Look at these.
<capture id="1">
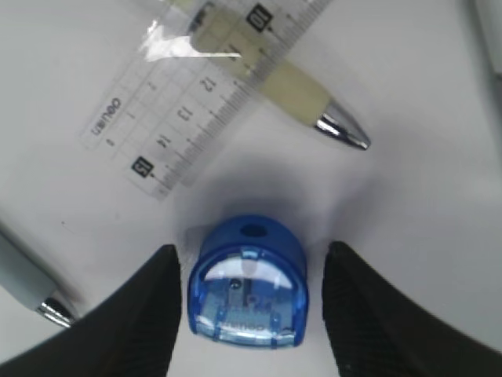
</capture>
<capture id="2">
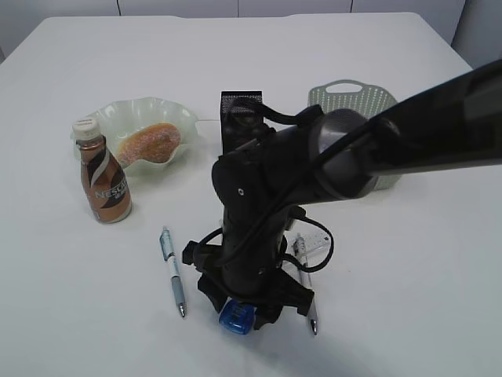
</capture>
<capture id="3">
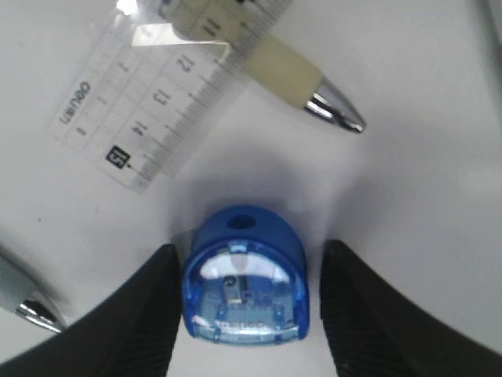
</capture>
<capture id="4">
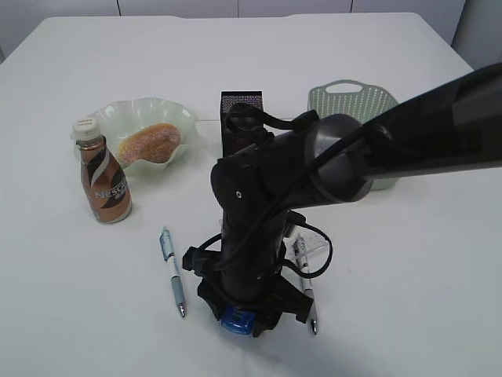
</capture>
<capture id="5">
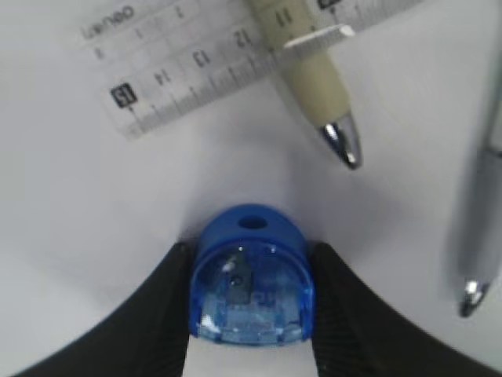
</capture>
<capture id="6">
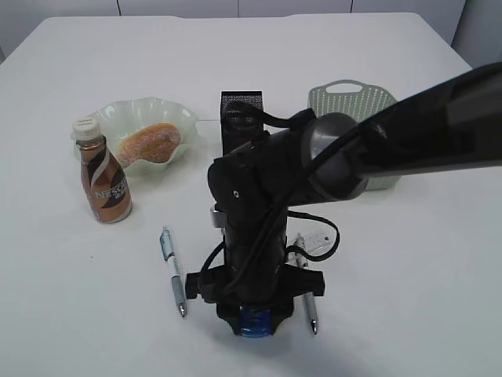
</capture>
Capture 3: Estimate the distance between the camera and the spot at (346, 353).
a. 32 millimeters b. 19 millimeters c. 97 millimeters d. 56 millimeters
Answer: c
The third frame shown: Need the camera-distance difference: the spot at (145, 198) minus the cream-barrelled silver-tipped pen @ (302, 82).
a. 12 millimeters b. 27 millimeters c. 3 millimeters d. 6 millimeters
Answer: b
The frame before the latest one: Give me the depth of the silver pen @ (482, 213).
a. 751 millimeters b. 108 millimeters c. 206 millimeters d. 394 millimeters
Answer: b
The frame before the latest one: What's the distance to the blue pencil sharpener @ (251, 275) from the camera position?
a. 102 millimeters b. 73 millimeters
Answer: a
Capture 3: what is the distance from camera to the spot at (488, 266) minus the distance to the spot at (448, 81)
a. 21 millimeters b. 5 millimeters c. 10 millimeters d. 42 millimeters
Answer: a
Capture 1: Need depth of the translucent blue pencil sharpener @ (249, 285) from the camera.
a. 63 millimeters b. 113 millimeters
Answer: b
